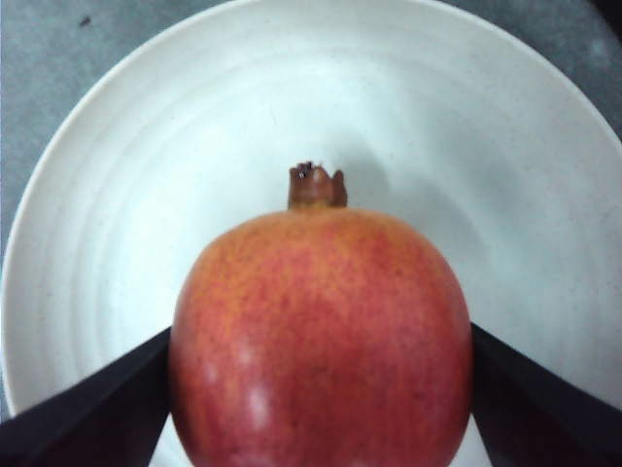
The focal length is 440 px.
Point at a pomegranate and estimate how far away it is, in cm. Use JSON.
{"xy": [321, 354], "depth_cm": 8.0}
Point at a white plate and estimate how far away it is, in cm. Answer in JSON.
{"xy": [457, 133], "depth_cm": 15.4}
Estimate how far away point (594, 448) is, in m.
0.071
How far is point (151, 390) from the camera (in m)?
0.103
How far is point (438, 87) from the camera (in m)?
0.150
